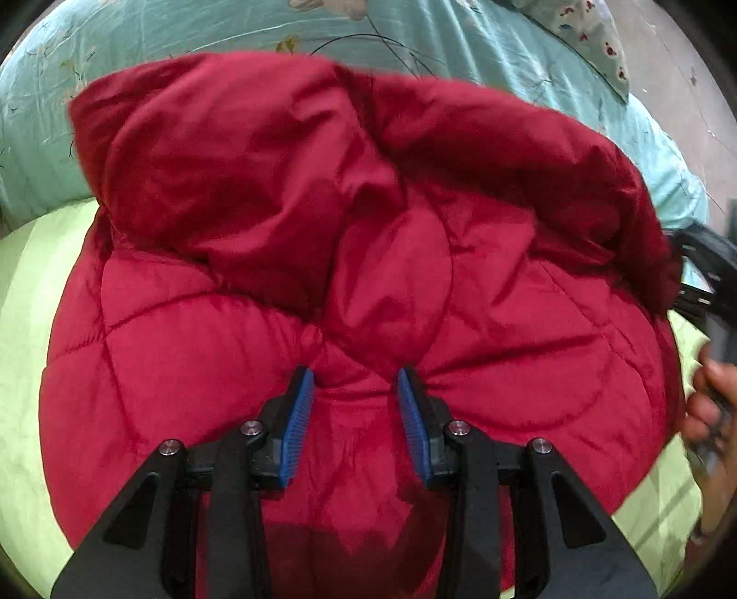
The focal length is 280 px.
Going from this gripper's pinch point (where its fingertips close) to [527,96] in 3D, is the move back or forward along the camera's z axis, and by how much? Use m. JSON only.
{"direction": "forward", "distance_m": 0.126}

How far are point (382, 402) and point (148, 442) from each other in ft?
0.32

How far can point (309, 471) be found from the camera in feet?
0.30

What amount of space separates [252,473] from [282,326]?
6.9 cm

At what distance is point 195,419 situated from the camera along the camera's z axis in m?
0.09

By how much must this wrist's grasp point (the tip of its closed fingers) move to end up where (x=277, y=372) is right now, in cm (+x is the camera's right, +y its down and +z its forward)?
(-3.2, -0.5, -1.9)

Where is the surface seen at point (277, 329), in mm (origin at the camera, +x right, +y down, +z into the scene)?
(-34, 12, 118)

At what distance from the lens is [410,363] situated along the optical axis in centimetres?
11.6

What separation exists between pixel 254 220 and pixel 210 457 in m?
0.09

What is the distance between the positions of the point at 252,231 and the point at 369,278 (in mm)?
50

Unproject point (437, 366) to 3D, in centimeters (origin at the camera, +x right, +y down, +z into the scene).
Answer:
(3.4, 2.7, 11.5)

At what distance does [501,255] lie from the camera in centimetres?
11.6

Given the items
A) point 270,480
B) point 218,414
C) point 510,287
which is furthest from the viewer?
point 510,287

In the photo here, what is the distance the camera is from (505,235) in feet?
0.39

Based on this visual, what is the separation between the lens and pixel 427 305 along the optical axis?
0.11 metres

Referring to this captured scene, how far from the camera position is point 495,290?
11.2cm

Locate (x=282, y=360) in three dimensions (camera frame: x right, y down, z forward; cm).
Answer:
(-3.1, 2.5, 11.5)

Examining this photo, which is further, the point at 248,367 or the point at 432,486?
the point at 248,367

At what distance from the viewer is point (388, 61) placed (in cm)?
21.8

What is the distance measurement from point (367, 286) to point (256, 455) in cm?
7.4

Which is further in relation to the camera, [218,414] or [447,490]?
[218,414]

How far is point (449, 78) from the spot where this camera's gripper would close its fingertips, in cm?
32.8

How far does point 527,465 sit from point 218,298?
130 millimetres

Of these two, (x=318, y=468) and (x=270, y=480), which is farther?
(x=318, y=468)

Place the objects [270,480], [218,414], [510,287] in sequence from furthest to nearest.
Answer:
1. [510,287]
2. [218,414]
3. [270,480]

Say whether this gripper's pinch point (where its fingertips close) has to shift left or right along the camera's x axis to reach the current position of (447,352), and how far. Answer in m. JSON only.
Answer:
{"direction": "right", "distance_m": 0.039}

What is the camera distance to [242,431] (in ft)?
0.23
